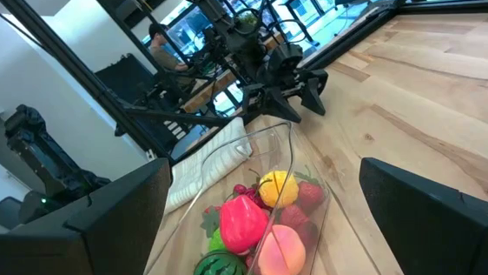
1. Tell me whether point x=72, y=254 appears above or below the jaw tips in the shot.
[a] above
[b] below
[b] below
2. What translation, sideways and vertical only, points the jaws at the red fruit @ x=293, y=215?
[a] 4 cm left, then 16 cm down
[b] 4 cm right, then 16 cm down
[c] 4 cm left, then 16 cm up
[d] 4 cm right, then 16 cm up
[b] 4 cm right, then 16 cm down
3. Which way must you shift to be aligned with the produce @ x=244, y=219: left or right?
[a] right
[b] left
[b] left
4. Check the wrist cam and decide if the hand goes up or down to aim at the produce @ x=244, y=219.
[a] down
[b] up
[a] down
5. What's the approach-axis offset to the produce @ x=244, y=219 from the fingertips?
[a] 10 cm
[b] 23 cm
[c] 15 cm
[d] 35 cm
[c] 15 cm
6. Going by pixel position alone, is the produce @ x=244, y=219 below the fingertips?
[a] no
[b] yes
[b] yes
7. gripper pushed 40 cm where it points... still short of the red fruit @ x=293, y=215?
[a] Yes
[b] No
[b] No
